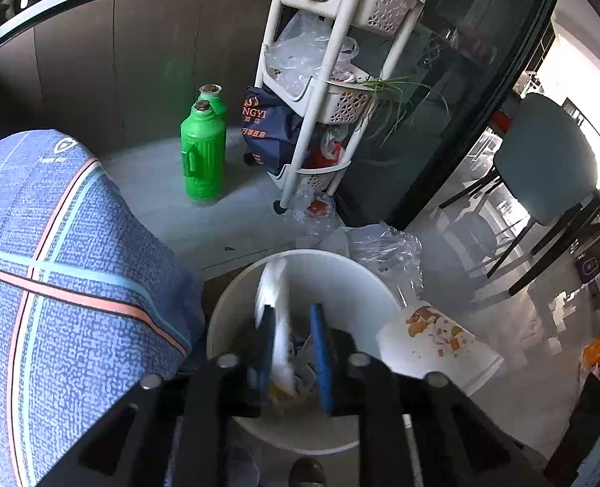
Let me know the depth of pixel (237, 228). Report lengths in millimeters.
814mm

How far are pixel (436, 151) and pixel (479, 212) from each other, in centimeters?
130.4cm

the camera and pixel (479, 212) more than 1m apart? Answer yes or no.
Yes

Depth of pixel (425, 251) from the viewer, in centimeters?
105.2cm

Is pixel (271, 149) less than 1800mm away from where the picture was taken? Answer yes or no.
Yes

